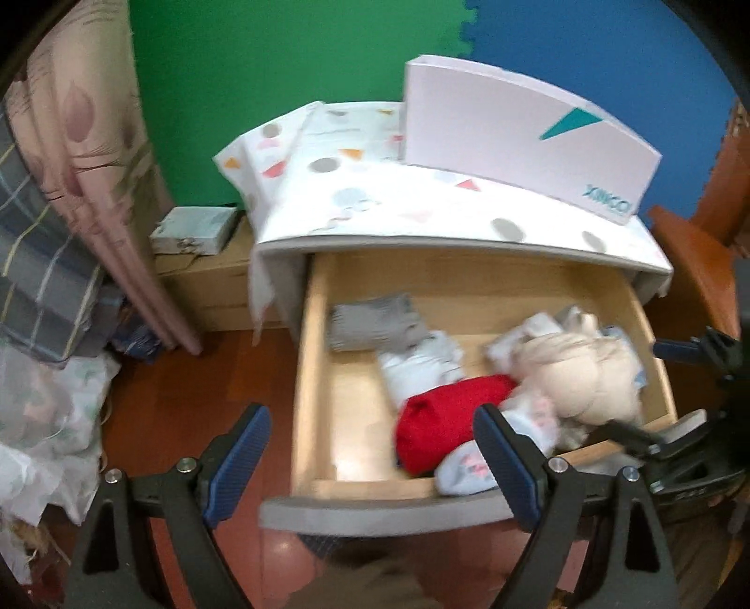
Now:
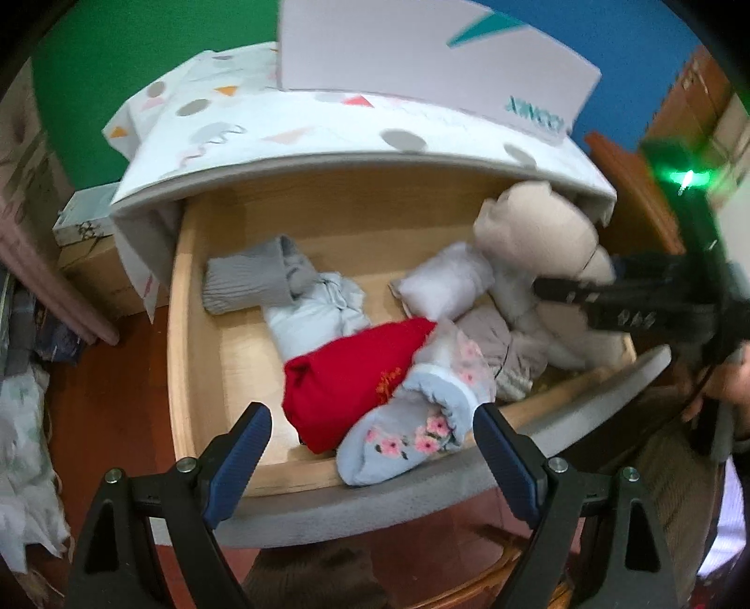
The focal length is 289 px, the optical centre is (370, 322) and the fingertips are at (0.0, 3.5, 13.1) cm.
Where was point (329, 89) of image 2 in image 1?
[443, 169]
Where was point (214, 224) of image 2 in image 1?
[340, 273]
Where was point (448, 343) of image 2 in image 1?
[528, 397]
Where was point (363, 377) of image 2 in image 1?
[463, 416]
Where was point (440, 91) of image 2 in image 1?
[533, 178]
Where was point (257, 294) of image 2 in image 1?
[378, 341]
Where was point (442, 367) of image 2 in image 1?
[522, 414]
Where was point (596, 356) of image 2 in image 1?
[642, 418]
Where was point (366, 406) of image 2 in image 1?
[462, 439]
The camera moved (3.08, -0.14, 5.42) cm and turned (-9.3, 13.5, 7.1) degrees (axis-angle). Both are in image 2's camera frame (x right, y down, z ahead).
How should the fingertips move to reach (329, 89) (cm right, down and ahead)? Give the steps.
In image 1: (443, 169)
Lens distortion: too large to triangulate
Estimated depth ≈ 19.8 cm
Right of the camera ≈ -3.7 cm
Down from the camera ≈ -21.2 cm
Offset = (right, down, depth) − fingertips = (-3.7, -21.2, 19.8) − (0.0, 3.5, 13.1) = (-3.7, -24.7, 6.7) cm
Between the fingers? no
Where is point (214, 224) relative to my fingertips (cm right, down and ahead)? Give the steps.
In image 1: (340, 273)
Lens distortion: too large to triangulate
Estimated depth ≈ 25.9 cm
Right of the camera ≈ -16.3 cm
Down from the camera ≈ -10.2 cm
Offset = (right, down, depth) − fingertips = (-16.3, -10.2, 25.9) − (0.0, 3.5, 13.1) = (-16.3, -13.7, 12.8) cm
Between the fingers? no
